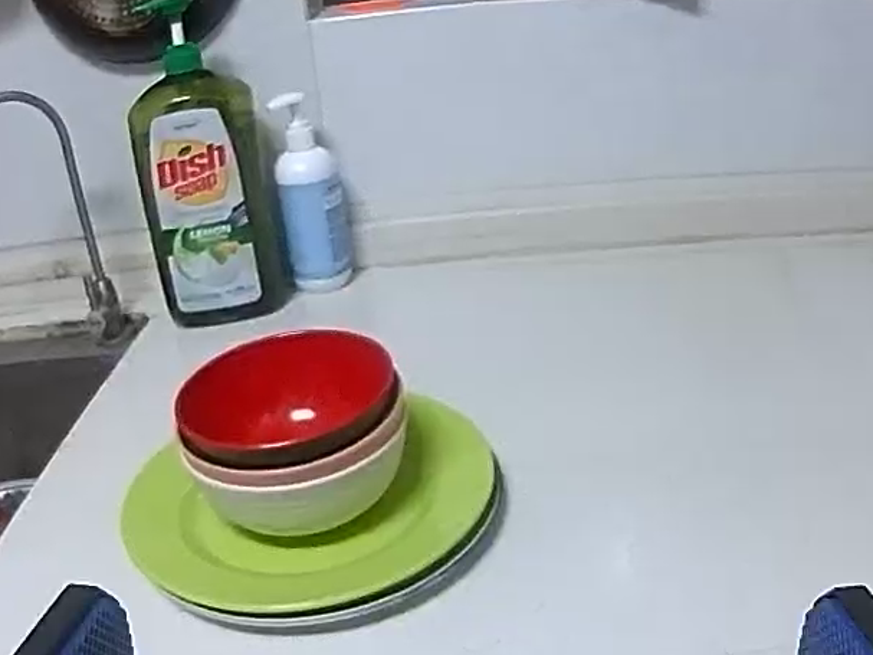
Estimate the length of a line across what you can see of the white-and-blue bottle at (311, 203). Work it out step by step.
Physical span ~ 18.3 cm
Edge pixels: (292, 94), (327, 289)
Span in the image = sqrt((327 - 292)**2 + (289 - 94)**2) = 198 px
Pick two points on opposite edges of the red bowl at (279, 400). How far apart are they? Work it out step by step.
Physical span ~ 12.3 cm
Edge pixels: (175, 423), (395, 374)
Span in the image = sqrt((395 - 175)**2 + (423 - 374)**2) = 225 px
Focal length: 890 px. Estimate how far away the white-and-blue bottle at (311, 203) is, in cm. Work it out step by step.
Depth = focal length * physical span / span in the image = 890 * 18.3 / 198 = 82.3 cm
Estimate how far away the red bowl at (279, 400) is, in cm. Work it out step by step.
Depth = focal length * physical span / span in the image = 890 * 12.3 / 225 = 48.7 cm
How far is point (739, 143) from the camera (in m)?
0.823
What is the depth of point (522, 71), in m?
0.797
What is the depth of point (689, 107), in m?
0.810
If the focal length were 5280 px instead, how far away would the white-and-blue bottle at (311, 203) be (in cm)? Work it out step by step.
Depth = focal length * physical span / span in the image = 5280 * 18.3 / 198 = 488.0 cm
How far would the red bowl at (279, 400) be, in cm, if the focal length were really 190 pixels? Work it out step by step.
Depth = focal length * physical span / span in the image = 190 * 12.3 / 225 = 10.4 cm
